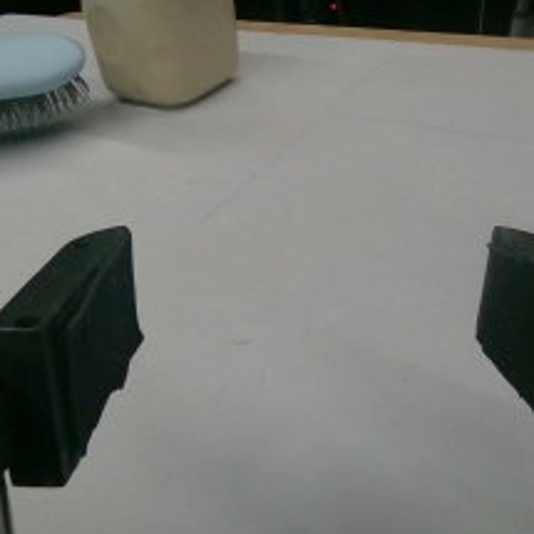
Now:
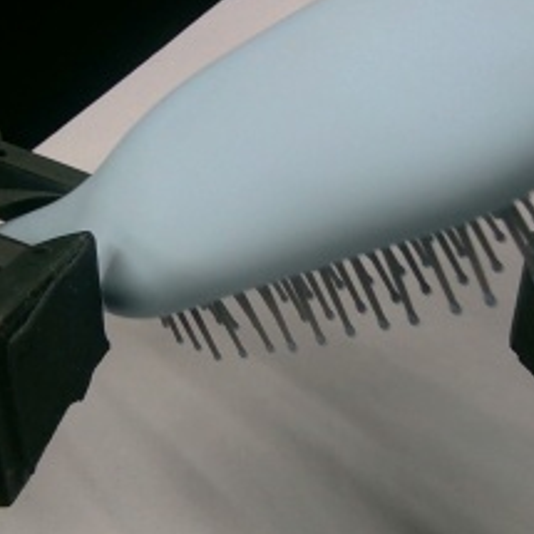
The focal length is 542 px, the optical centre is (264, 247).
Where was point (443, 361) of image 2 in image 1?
[62, 225]
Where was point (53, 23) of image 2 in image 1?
out of view
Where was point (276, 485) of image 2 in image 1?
out of view
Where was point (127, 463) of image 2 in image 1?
out of view
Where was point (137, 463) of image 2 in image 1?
out of view
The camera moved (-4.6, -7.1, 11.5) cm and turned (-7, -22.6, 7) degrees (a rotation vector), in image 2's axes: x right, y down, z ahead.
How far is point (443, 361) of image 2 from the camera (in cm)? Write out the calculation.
Match in image 1: (62, 225)
Lens distortion: small
Corrected for the turn = (62, 225) rotated by (7, 22.6, -7) degrees = (278, 172)
Parallax in y = 172 − 361 = -189 px
Pixels from centre = 172 − 247 = -75 px
Depth = (focal length × move down − pixels from centre × move ahead) / parallax = (542 × (-7.1) − (-75) × 11.5) / (-189) = (-3848.2 − (-862.5)) / (-189) = -2985.7 / (-189) = 15.8 cm
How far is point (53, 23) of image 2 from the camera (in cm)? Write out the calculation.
Match in image 1: out of view, so can't triangulate
Estimated depth ≈ 106.0 cm
